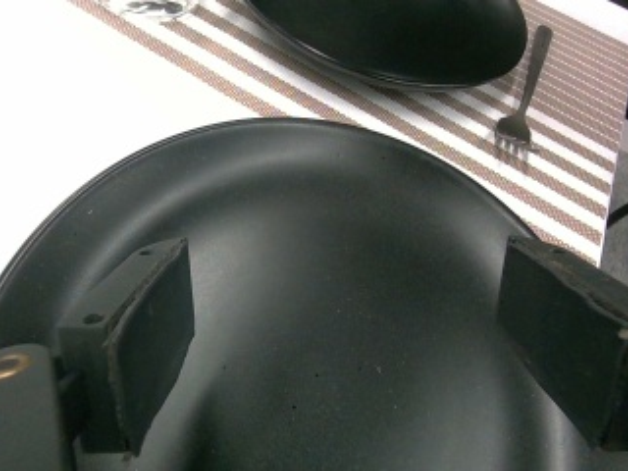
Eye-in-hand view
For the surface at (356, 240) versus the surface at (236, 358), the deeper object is the surface at (356, 240).
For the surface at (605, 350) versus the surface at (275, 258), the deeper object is the surface at (275, 258).
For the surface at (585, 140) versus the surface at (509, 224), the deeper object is the surface at (585, 140).
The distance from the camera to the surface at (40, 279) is 132 millimetres.
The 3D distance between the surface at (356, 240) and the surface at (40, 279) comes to 117 millimetres.
